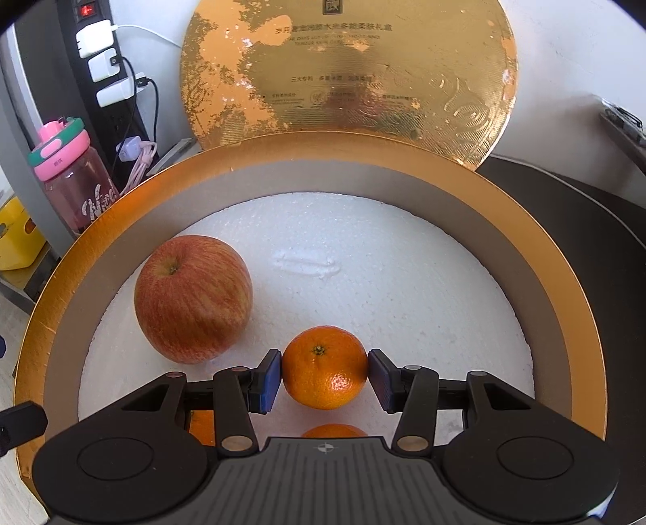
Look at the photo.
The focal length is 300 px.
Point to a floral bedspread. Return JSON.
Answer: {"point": null}
Is the apple or is the point at 272,69 the farther one from the camera? Return JSON.
Answer: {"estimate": "point at 272,69"}
Distance, the round gold foil lid at pixel 347,76 to the point at 424,116? [cm] Return JSON.
Answer: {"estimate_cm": 8}
which one is more distant the point at 207,55 or the point at 84,393
Return JSON.
Answer: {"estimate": "point at 207,55"}
Find the distance between the round box at pixel 553,282 and the camera. [cm] Return JSON.
Answer: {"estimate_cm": 15}
